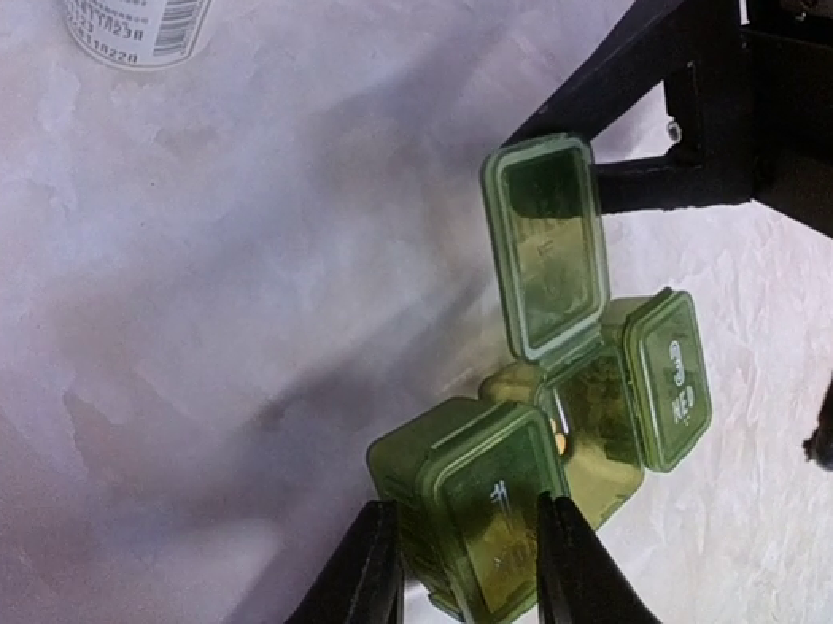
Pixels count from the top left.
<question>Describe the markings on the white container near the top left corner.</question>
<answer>It has rows of dark printed characters next to a barcode-like block of lines.</answer>
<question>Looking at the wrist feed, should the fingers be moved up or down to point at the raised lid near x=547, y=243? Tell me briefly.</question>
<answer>Direction: up.</answer>
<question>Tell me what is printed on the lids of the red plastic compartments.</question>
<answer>The compartments are green, with pale lettering.</answer>
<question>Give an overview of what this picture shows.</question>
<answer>A translucent green plastic case with several lidded compartments sits on a pale, mottled surface, with one lid standing open. Black gripper parts reach in from the upper right and the bottom edge. Part of a white printed container is visible at the top left.</answer>
